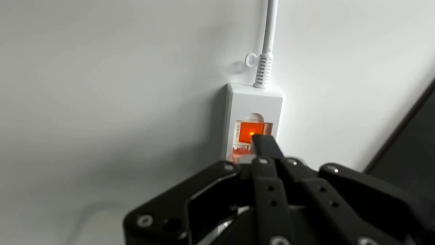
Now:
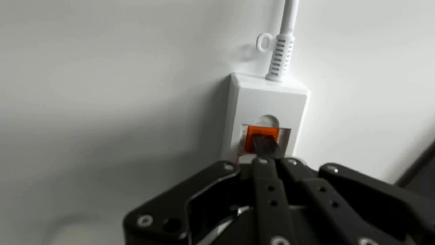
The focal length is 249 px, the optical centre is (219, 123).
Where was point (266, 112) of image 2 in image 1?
[254, 111]
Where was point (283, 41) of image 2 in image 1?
[264, 58]
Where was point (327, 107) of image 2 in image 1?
[303, 107]
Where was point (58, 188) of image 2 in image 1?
[89, 180]
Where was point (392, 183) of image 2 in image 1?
[360, 167]
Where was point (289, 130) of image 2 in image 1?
[271, 124]
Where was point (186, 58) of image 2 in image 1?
[192, 72]
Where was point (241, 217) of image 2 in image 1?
on the gripper
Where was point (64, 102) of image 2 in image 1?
[97, 109]
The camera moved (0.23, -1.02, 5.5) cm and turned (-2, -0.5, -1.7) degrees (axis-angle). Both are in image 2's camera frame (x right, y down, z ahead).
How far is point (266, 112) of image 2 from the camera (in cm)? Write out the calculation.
Match in image 1: (254, 111)
Lens distortion: small
Corrected for the turn = (254, 111) rotated by (2, 0.5, 1.7) degrees = (257, 103)
Parallax in x = 257 - 266 = -9 px, too small to triangulate
Depth by eye ≈ 16.1 cm
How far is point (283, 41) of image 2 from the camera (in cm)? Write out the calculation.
Match in image 1: (264, 58)
Lens distortion: small
Corrected for the turn = (264, 58) rotated by (2, 0.5, 1.7) degrees = (269, 50)
Parallax in x = 269 - 283 = -14 px
Pixels from centre = 269 - 219 = 50 px
Depth = (focal length * move right - pixels from centre * move ahead) / parallax = (249 * 0.23 - 50 * 5.5) / (-14) = (57.27 - 275) / (-14) = -217.73 / (-14) = 15.6 cm
